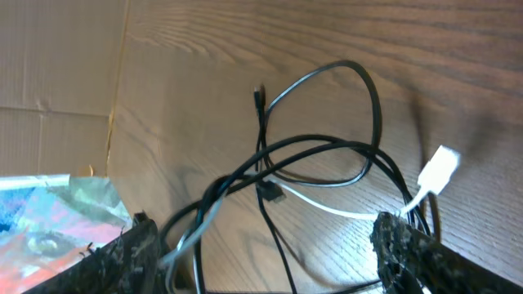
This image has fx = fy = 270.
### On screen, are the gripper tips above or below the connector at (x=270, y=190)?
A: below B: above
A: below

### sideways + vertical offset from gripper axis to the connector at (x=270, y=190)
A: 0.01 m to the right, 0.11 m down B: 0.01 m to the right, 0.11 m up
A: 0.01 m to the right, 0.11 m down

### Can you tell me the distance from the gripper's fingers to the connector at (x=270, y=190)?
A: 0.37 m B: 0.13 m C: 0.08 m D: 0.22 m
D: 0.22 m

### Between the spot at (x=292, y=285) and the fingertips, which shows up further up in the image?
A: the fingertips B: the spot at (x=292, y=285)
A: the fingertips

